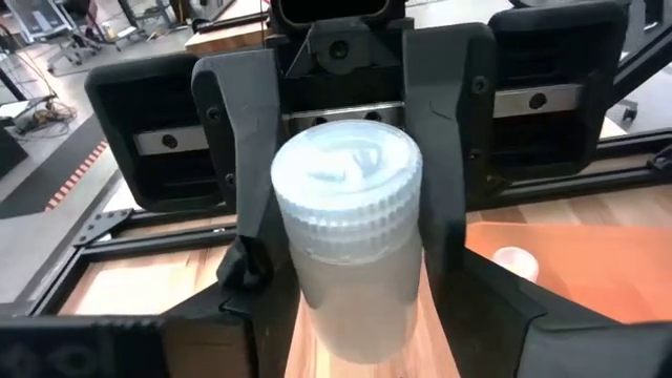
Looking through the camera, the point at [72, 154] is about 267.5 cm away.
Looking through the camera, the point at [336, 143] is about 8.2 cm away.
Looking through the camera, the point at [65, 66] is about 417.8 cm away.
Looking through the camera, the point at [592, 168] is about 38.7 cm away.
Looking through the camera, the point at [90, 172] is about 241.0 cm away.
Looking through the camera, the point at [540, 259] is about 31.5 cm away.
